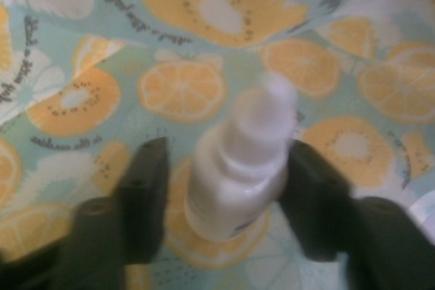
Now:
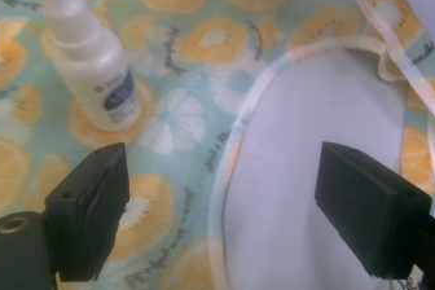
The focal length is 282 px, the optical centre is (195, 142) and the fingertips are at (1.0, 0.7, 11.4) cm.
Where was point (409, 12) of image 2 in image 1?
out of view
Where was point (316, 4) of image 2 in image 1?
out of view
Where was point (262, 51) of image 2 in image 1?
[410, 177]
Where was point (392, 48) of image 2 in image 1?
out of view
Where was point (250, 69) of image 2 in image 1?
[395, 200]
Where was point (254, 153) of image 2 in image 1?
out of view
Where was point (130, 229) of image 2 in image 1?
out of view
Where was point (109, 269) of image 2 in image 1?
out of view
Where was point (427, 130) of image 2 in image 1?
out of view
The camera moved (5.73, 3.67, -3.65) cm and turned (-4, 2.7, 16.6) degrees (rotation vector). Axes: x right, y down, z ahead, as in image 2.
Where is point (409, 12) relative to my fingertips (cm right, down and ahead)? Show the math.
Same point in image 1: out of view, so can't triangulate
Depth: about 15.6 cm
Right of the camera: about 12.0 cm
Down from the camera: about -7.3 cm
From the fingertips = (right, down, depth) - fingertips = (12.0, -7.3, 15.6) - (1.0, 0.7, 11.4) = (11.0, -8.0, 4.2) cm
Is that point where the fingertips would close? no
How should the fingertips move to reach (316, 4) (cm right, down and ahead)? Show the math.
Same point in image 1: out of view, so can't triangulate
Depth: about 18.6 cm
Right of the camera = (x - centre x) * depth / focal length = (316 - 195) * 18.6 / 282 = 8.0 cm
Down from the camera = (y - centre y) * depth / focal length = (4 - 142) * 18.6 / 282 = -9.1 cm
From the fingertips = (right, down, depth) - fingertips = (8.0, -9.1, 18.6) - (1.0, 0.7, 11.4) = (7.0, -9.8, 7.2) cm
Is that point where the fingertips would close? no
